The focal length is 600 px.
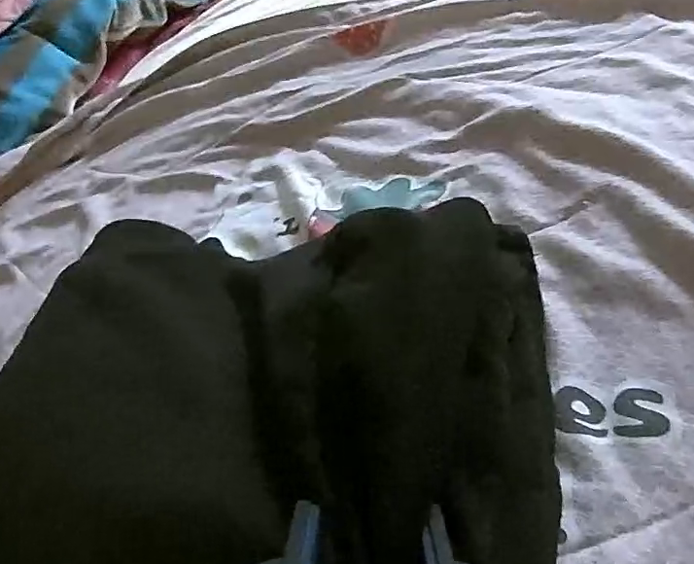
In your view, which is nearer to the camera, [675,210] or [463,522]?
[463,522]

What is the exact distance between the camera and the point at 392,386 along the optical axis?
0.390 ft

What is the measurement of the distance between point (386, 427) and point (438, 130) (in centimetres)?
21.3

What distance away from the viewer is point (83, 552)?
125 mm

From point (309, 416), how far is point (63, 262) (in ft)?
1.025

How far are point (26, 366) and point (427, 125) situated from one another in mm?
220

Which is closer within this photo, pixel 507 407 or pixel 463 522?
pixel 463 522

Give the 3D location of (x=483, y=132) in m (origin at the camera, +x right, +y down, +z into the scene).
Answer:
(0.064, -0.072, 0.274)

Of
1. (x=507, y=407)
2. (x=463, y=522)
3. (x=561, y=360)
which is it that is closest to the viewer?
(x=463, y=522)

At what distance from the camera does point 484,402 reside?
124 millimetres

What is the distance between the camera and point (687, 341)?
0.157m

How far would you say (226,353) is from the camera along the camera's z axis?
6.77 inches

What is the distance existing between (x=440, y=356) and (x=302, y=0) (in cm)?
70.0

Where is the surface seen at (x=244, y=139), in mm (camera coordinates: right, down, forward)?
(-69, -98, 394)

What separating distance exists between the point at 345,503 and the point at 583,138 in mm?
192

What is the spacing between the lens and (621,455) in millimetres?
142

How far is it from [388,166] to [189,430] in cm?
18.2

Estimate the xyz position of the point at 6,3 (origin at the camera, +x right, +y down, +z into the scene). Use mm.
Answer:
(-465, -403, 663)

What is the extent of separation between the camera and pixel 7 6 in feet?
2.178

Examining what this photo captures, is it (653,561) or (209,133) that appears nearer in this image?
(653,561)

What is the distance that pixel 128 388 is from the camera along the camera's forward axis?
0.167 metres

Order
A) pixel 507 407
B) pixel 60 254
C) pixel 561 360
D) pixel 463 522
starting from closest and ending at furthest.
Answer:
pixel 463 522 < pixel 507 407 < pixel 561 360 < pixel 60 254

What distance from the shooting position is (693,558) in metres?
0.113
